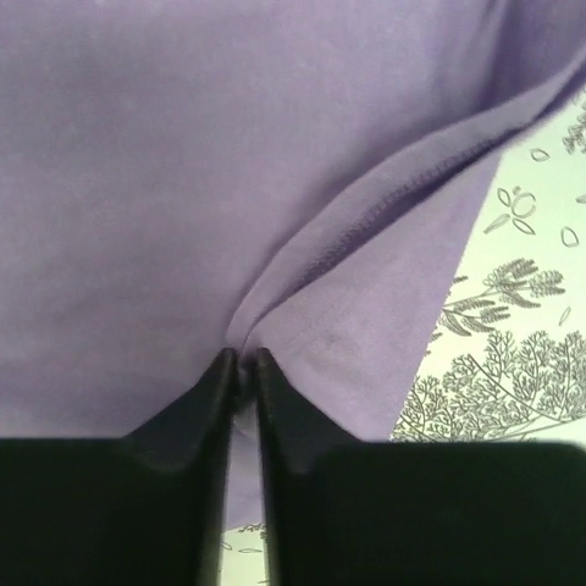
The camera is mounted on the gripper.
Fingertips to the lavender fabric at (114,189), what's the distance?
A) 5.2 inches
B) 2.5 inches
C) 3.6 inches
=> B) 2.5 inches
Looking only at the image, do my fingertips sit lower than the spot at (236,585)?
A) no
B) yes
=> A) no
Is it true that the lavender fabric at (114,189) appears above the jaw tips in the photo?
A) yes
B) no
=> A) yes
